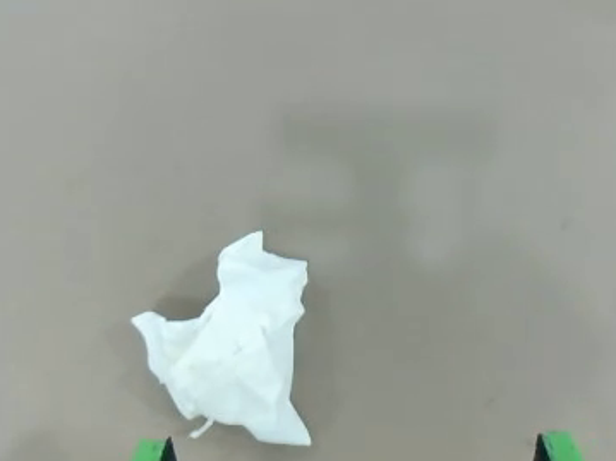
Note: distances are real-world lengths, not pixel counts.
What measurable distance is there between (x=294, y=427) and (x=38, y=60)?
18.6cm

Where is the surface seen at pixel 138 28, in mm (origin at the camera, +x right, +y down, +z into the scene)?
(-71, -83, 242)

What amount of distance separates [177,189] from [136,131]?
0.030 meters

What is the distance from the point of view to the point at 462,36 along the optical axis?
230 mm

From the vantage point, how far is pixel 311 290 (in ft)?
0.769

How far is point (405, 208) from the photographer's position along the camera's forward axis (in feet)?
0.758

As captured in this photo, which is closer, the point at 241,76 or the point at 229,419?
the point at 229,419

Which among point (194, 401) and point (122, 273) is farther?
point (122, 273)

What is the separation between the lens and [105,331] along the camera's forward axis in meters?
0.242

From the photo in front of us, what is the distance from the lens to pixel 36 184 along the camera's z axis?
24.6cm

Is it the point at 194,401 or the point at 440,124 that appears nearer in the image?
the point at 194,401

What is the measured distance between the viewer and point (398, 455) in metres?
0.231

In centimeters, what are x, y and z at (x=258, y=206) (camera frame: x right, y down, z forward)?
(-1.9, -0.9, 23.6)

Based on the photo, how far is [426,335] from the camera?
230mm

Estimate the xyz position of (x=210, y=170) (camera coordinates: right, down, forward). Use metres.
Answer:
(-0.038, -0.023, 0.239)

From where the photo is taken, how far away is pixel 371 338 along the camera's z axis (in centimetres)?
23.2

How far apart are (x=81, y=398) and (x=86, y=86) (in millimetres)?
129

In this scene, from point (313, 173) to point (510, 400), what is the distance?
116 millimetres

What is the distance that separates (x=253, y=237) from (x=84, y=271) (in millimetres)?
74

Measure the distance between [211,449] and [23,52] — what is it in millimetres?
187

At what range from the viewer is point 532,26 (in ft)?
0.744
